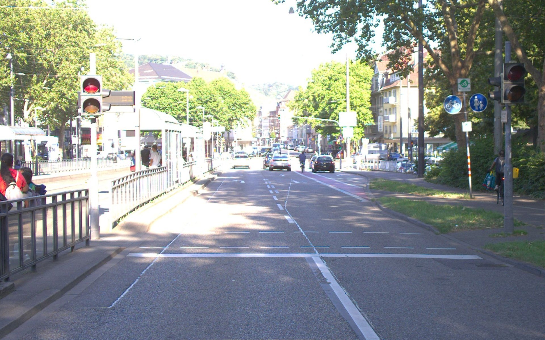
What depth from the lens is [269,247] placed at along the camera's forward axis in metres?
17.0

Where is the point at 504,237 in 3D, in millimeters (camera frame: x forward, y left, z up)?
(18264, -4397, -1330)

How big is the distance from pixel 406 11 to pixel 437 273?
2959 centimetres

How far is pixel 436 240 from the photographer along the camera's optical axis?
18847 millimetres

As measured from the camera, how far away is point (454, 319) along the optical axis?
31.3 feet

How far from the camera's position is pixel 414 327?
9.12 m

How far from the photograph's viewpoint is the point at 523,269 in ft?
46.0

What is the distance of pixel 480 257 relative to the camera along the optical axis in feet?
51.3

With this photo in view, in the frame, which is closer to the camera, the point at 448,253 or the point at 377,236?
the point at 448,253

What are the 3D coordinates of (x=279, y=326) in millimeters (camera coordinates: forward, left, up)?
(9094, -84, -1489)

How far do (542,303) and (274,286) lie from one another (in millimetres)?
3227

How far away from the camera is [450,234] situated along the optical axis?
19824 millimetres

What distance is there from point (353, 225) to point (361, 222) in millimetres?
811

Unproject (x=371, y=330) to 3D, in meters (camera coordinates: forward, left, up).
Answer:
(9.00, -0.93, -1.51)

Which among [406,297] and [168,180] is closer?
[406,297]

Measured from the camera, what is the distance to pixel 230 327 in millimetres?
9061

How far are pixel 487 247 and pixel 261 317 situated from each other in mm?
8415

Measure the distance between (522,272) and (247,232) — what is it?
24.2 ft

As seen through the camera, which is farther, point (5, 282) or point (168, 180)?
point (168, 180)

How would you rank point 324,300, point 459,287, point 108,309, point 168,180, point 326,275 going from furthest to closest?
point 168,180
point 326,275
point 459,287
point 324,300
point 108,309

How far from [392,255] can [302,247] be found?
1.90m

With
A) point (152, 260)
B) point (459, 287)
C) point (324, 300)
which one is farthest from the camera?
point (152, 260)

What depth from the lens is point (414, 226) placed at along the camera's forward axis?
22.1 meters
